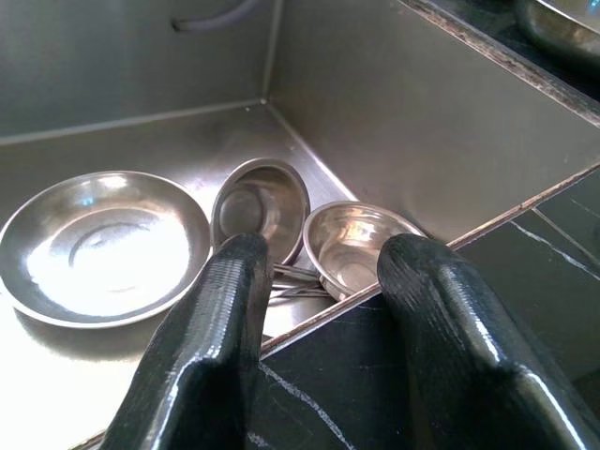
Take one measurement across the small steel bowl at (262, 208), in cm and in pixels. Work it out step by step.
Physical size ≈ 10.0 cm
Endpoints: (216, 197), (305, 218)
Apparent size = √((305 - 216)² + (218 - 197)²) = 91 px
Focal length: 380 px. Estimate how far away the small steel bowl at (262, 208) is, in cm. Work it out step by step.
Distance = focal length × physical size / apparent size = 380 × 10.0 / 91 = 41.8 cm
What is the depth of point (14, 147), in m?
0.423
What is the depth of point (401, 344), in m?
0.094
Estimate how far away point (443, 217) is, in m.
0.402
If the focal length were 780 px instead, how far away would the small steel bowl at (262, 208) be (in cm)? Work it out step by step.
Distance = focal length × physical size / apparent size = 780 × 10.0 / 91 = 85.7 cm
